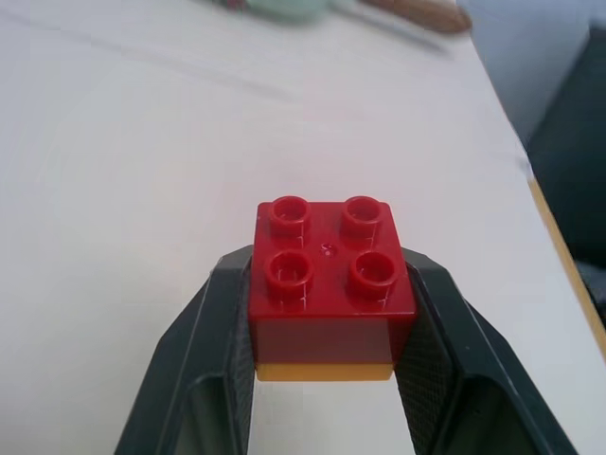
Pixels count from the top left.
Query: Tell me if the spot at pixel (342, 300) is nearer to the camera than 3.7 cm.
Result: No
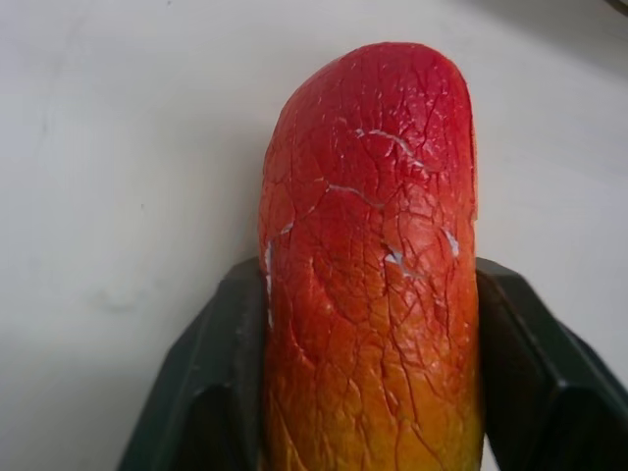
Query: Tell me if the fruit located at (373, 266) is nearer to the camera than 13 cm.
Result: Yes
